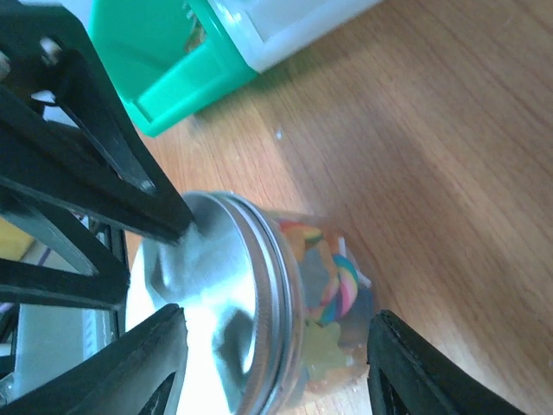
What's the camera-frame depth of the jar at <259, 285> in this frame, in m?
Approx. 0.092m

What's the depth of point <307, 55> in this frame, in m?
Approx. 0.189m

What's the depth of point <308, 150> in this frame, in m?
Approx. 0.177m

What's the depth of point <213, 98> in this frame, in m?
Approx. 0.206m

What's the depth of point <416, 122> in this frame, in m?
Approx. 0.137m

